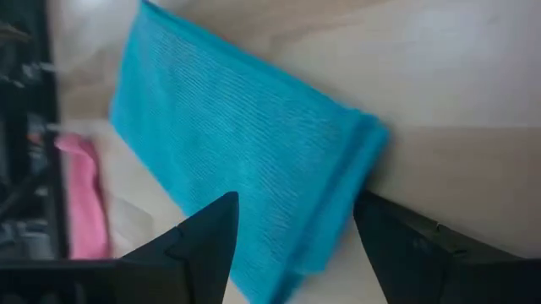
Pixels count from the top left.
The turquoise towel at (x=228, y=127) closer than 8.2 centimetres to the fingertips? True or false?
true
Say how far the tool tip is from the pink towel at (x=89, y=236).
approximately 39.4 centimetres
